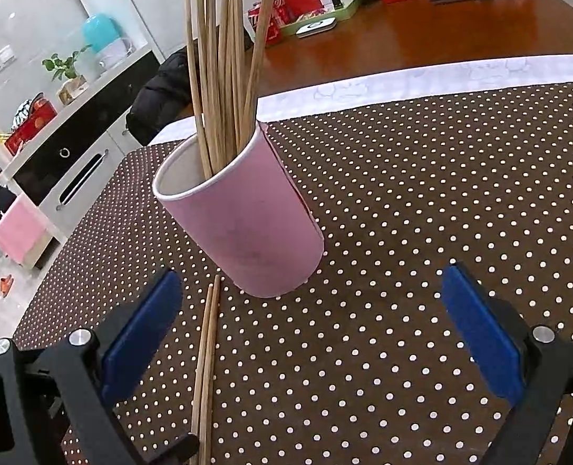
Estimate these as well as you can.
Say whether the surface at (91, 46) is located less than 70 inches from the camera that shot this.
yes
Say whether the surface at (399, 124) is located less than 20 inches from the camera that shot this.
yes
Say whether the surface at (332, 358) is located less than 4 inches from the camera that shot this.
no
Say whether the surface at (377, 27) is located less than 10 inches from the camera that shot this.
no
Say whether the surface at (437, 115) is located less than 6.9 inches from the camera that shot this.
no
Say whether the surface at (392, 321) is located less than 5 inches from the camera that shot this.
no
